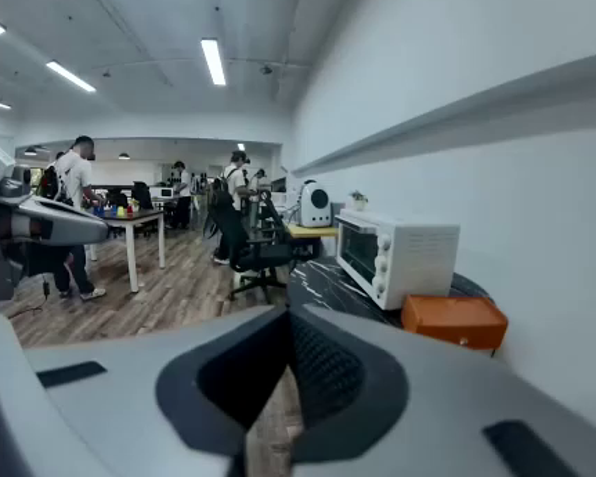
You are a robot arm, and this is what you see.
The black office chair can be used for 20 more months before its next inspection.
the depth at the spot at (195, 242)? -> ~12.5 feet
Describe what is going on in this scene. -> Several people in light shirts are standing and working in a large white room with a wood-look floor and ceiling strip lights. On the right, a white countertop oven and other items sit along the wall, with a black office chair nearby. Grey gripper jaws fill the bottom of the view.
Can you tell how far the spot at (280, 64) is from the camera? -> ~8.4 feet
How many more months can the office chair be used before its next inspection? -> The office chair can be used for 20 more months before its next inspection.
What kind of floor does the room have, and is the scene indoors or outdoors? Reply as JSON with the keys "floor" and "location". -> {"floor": "wood-look planks", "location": "indoors"}
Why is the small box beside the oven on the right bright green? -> It isn't green; it's orange-brown.
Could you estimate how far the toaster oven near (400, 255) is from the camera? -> ~1.8 feet
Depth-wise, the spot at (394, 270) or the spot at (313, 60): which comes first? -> the spot at (394, 270)
